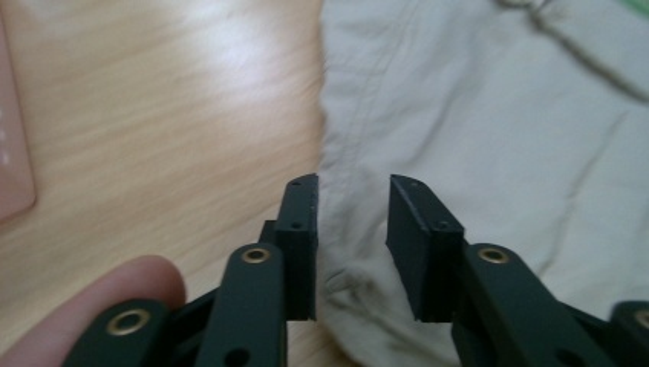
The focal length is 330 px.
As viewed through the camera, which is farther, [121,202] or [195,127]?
[195,127]

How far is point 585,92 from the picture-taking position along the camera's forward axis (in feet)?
0.52

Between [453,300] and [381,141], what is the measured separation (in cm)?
7.0

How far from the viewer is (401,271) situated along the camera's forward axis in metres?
0.09

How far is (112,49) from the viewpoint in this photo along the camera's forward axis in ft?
0.64

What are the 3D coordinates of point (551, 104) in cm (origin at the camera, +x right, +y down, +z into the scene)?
(10.5, -3.7, 15.3)

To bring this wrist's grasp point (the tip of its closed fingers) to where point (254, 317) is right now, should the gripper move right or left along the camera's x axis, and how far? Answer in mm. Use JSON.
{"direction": "left", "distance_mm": 21}

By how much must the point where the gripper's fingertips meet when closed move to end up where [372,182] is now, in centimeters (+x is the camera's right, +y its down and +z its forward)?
(0.7, -0.8, 0.2)

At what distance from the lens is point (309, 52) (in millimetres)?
186

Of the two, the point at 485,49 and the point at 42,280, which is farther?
the point at 485,49

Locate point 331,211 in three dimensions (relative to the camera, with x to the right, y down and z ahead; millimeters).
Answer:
(2, 9, 107)

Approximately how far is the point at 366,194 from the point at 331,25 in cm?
12.1

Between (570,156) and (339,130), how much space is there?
0.298ft

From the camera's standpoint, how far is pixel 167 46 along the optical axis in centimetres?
19.5

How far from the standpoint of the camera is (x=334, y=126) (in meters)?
0.14

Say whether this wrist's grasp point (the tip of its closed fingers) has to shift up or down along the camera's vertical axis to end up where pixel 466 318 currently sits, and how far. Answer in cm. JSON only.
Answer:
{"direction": "down", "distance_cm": 2.0}

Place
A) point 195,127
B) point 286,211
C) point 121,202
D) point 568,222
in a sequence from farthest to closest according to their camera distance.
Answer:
point 195,127 → point 121,202 → point 568,222 → point 286,211

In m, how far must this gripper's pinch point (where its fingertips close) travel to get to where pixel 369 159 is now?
0.02

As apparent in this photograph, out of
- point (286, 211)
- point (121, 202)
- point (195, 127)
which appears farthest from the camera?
point (195, 127)

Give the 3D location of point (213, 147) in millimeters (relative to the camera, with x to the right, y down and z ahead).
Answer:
(-51, -17, 151)

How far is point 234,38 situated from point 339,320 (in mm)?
173

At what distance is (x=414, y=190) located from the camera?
92 mm

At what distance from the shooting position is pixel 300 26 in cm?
20.1

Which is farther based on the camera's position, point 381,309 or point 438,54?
point 438,54

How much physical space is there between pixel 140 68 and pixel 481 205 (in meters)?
0.19

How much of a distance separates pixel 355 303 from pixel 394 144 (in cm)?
6.4

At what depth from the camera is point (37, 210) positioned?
137 millimetres
